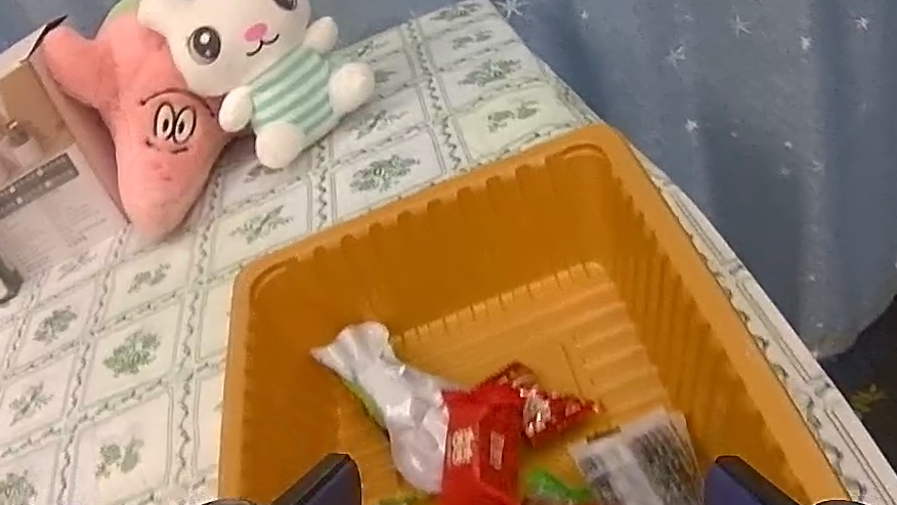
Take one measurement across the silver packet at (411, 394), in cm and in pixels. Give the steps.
Actual size ≈ 3.4 cm
Endpoints: (376, 420), (435, 377)
Size in the image = √((435 - 376)² + (420 - 377)²) = 73 px
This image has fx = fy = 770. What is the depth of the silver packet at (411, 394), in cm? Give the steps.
Distance = focal length × actual size / size in the image = 770 × 3.4 / 73 = 35.9 cm
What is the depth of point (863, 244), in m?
1.068
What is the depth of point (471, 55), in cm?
64.2
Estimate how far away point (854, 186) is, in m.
0.992
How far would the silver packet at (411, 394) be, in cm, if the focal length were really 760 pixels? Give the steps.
Distance = focal length × actual size / size in the image = 760 × 3.4 / 73 = 35.4 cm
